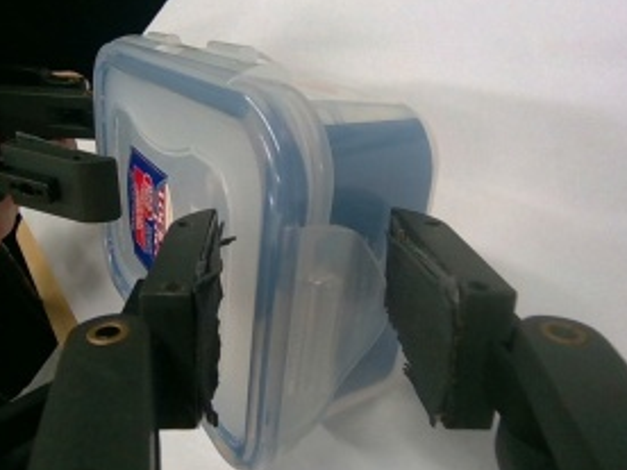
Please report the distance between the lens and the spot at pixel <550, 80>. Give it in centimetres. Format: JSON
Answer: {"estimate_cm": 16.1}
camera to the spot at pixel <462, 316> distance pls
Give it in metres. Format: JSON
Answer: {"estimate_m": 0.072}
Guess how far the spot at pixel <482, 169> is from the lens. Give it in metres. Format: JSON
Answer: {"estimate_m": 0.160}
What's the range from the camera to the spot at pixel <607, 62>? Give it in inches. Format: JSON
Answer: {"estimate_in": 6.0}
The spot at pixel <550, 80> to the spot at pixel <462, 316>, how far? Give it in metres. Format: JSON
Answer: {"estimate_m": 0.120}
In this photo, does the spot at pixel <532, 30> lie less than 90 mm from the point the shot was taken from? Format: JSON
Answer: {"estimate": false}
